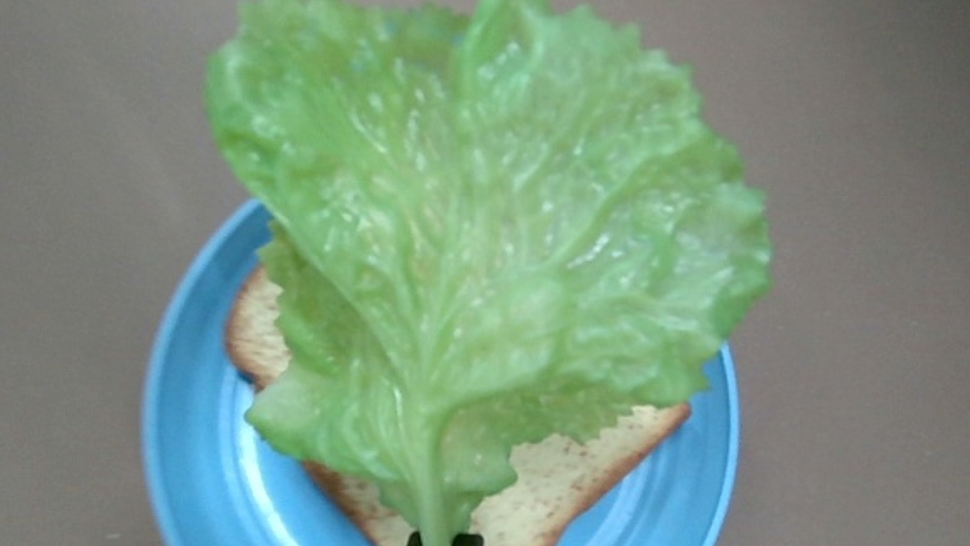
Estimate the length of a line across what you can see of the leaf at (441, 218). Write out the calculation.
Actual span: about 9.2 cm
Edges: (285, 339), (660, 52)
Apparent span = sqrt((660 - 285)^2 + (339 - 52)^2) = 472 px
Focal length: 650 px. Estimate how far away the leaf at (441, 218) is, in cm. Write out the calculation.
Distance from the camera = focal length * actual span / apparent span = 650 * 9.2 / 472 = 12.7 cm
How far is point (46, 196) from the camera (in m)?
0.255
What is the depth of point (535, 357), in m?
0.123
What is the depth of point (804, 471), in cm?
25.4
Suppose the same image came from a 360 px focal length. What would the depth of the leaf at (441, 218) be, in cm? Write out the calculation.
Distance from the camera = focal length * actual span / apparent span = 360 * 9.2 / 472 = 7.0 cm
